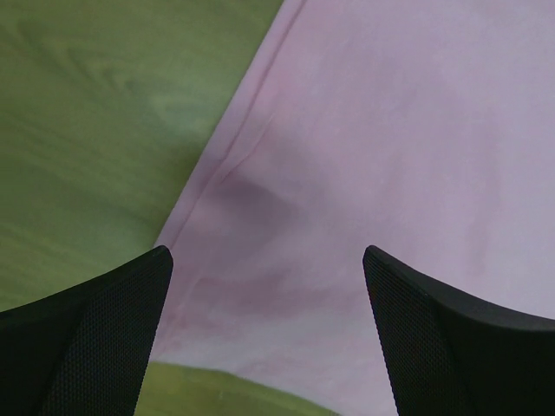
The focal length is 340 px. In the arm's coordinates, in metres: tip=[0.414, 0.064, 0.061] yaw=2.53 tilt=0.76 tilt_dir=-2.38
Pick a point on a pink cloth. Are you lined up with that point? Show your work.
Pink cloth: at (388, 125)
Where the gripper would land, going straight down: (255, 237)
Offset right in the picture ≈ 0.074 m
Offset up in the picture ≈ 0.062 m
Picture right, in the arm's axes = (cos(yaw), sin(yaw)) = (cos(2.53), sin(2.53)) = (-0.819, 0.574)
Picture up, in the arm's axes = (-sin(yaw), cos(yaw)) = (-0.574, -0.819)
Move = offset right * picture right + offset up * picture up = 0.074 * (-0.819, 0.574) + 0.062 * (-0.574, -0.819) = (-0.096, -0.008) m
Goal = tip + move = (0.414, 0.064) + (-0.096, -0.008) = (0.318, 0.056) m
Distance to move = sqrt((-0.096)^2 + (-0.008)^2) = 0.096 m
Lined up (within 0.02 m)? 0.096 >= 0.02, so no
